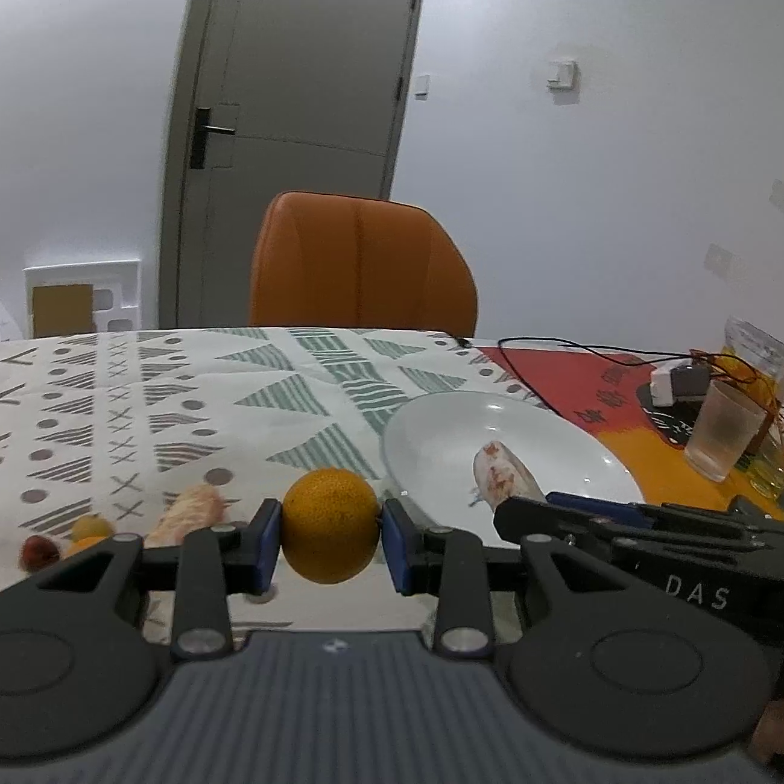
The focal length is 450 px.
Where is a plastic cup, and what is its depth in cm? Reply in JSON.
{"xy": [711, 431], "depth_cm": 38.0}
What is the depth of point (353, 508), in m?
0.14
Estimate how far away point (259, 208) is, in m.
1.55
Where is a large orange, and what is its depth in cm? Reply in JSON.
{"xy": [330, 510], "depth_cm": 13.5}
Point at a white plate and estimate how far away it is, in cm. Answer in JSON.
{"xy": [433, 436], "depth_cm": 34.2}
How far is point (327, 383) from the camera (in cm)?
42.6
